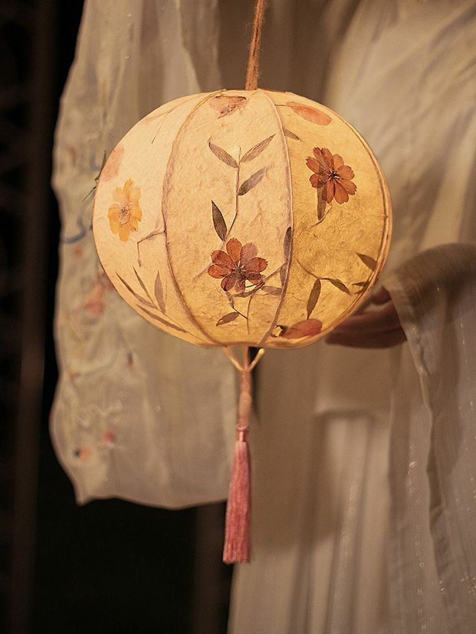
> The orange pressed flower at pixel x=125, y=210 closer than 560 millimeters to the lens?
no
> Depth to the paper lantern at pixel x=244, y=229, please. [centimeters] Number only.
104.4
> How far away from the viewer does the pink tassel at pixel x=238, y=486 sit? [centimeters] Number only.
119.8
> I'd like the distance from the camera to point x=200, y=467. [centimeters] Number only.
143.1
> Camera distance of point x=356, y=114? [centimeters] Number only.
137.7
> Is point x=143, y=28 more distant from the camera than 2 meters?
no
